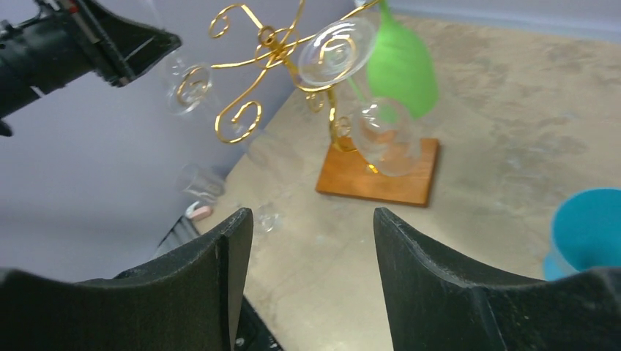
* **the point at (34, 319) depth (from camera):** 1.5 inches
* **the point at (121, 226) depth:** 28.8 inches
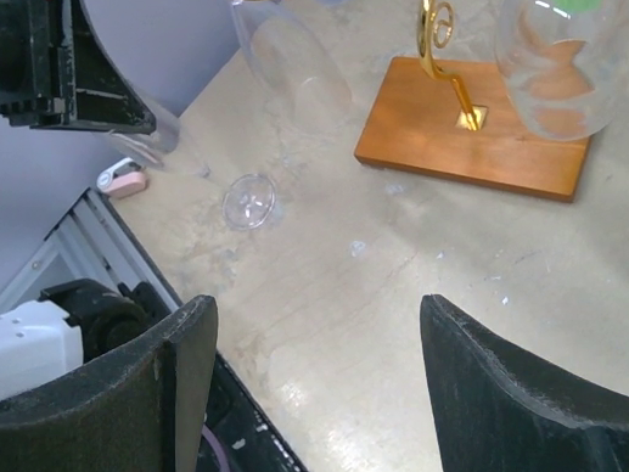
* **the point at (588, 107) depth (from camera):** 11.5 inches
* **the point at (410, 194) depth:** 20.6 inches
